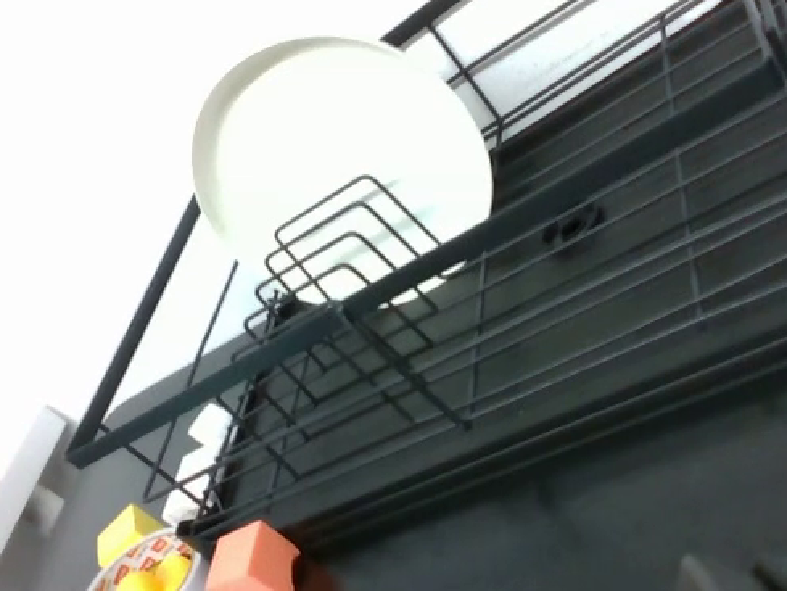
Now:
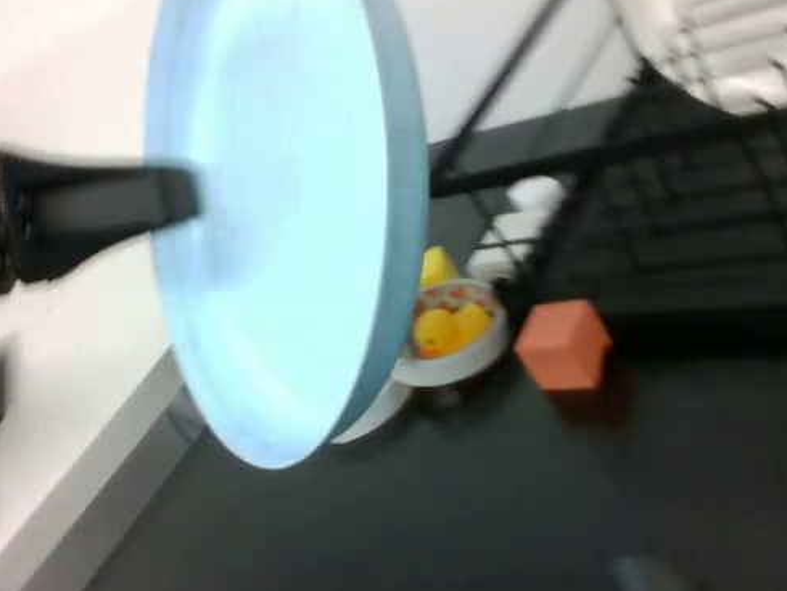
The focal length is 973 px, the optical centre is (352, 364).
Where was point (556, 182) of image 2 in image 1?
[222, 408]
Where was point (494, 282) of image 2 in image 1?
[180, 527]
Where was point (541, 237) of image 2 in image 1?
[216, 466]
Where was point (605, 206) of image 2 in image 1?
[266, 422]
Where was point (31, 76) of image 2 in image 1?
out of view
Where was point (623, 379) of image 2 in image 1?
[312, 587]
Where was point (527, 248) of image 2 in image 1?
[204, 482]
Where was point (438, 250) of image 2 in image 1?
[131, 509]
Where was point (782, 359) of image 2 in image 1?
[434, 524]
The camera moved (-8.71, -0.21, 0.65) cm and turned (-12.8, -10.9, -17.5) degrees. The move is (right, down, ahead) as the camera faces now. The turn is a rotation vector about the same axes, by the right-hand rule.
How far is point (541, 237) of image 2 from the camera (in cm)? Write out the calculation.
In image 1: (216, 466)
Lens distortion: small
Without the rotation = (216, 466) rotated by (12.8, 10.9, 17.5) degrees = (409, 233)
Parallax in x = 409 - 541 = -132 px
Pixels from centre = 409 - 352 = 57 px
Depth = (focal length * move right - pixels from centre * move ahead) / parallax = (973 * (-8.71) - 57 * 0.65) / (-132) = (-8474.83 - 37.05) / (-132) = -8511.88 / (-132) = 64.5 cm
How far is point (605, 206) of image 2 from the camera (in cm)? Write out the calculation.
In image 1: (266, 422)
Lens distortion: small
Without the rotation = (266, 422) rotated by (12.8, 10.9, 17.5) degrees = (470, 205)
Parallax in x = 470 - 605 = -135 px
Pixels from centre = 470 - 352 = 118 px
Depth = (focal length * move right - pixels from centre * move ahead) / parallax = (973 * (-8.71) - 118 * 0.65) / (-135) = (-8474.83 - 76.7) / (-135) = -8551.53 / (-135) = 63.3 cm
